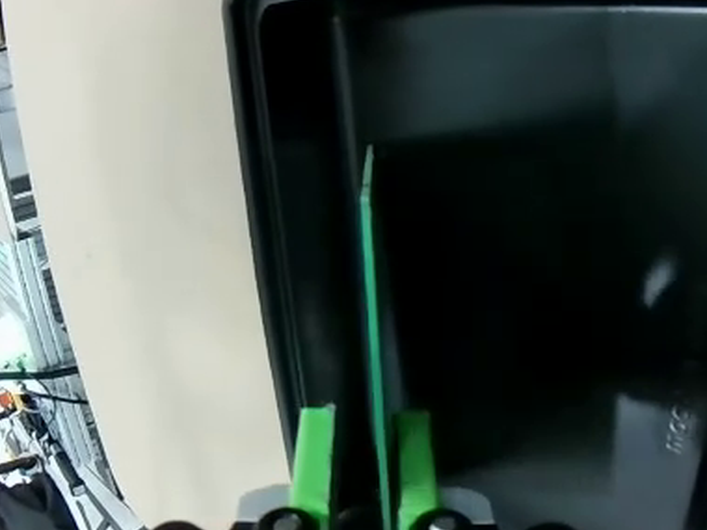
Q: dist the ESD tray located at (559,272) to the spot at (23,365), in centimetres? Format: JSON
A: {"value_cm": 151.4}
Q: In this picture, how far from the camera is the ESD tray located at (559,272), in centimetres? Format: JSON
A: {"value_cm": 15.2}
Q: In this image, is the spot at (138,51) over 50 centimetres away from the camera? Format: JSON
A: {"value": false}
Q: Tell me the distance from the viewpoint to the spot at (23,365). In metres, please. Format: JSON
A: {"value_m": 1.407}
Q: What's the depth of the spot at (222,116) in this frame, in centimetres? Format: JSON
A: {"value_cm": 24.4}
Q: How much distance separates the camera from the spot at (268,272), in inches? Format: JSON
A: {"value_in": 7.4}
